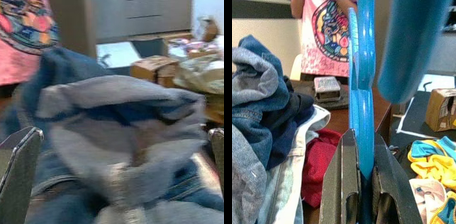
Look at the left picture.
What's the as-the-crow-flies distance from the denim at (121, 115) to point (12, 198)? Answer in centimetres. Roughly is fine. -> 19 centimetres.
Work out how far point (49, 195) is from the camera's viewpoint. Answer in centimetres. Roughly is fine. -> 24 centimetres.
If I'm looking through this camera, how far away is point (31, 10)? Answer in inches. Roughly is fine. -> 35 inches.
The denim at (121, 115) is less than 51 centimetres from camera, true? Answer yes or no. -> Yes.
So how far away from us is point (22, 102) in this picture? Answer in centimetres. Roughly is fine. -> 30 centimetres.
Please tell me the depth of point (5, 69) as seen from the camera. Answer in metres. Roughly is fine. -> 0.89 metres.
